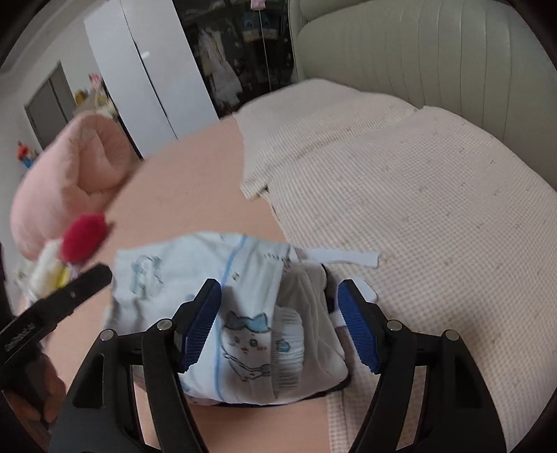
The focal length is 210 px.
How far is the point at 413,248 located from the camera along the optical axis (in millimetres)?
172

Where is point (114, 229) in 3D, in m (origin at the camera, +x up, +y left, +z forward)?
(-0.004, 0.468, 0.489)

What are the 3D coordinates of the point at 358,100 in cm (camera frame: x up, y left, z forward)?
(31.8, -20.4, 44.0)

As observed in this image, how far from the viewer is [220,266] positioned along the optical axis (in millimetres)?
133

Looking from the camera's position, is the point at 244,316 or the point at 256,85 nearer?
the point at 244,316

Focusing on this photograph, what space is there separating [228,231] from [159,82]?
1669 millimetres

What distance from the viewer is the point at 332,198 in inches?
10.69

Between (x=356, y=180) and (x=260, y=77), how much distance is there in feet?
5.458

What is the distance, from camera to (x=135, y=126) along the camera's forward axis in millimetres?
1372

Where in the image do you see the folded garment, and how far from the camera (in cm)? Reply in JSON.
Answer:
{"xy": [244, 314], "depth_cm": 11.1}

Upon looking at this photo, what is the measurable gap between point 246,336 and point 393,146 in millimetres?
315

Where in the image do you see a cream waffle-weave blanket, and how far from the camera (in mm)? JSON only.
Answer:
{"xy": [418, 216], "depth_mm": 188}

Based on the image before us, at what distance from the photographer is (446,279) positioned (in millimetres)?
135

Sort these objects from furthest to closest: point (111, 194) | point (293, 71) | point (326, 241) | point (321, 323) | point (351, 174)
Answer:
point (293, 71) → point (111, 194) → point (351, 174) → point (326, 241) → point (321, 323)

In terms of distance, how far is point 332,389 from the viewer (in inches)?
5.54

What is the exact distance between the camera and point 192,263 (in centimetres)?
14.3

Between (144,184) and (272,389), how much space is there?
751 mm

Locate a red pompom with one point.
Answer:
[84, 237]

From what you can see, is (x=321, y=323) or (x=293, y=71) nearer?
(x=321, y=323)

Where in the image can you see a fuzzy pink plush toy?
(70, 181)

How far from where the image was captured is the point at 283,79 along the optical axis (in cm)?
148.1
